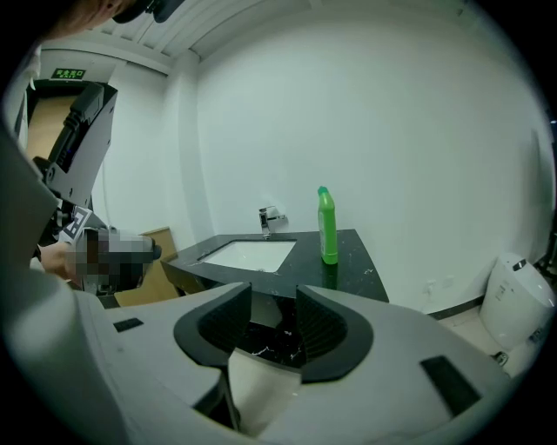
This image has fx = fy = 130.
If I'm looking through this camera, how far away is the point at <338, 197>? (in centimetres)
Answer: Close to 63.4 cm.
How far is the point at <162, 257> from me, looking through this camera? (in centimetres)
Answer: It's roughly 83.5 cm from the lens.
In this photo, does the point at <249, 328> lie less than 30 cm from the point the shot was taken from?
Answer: Nope.
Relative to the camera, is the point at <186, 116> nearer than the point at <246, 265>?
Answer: Nope.
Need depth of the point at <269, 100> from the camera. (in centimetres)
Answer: Depth: 63.3 cm.
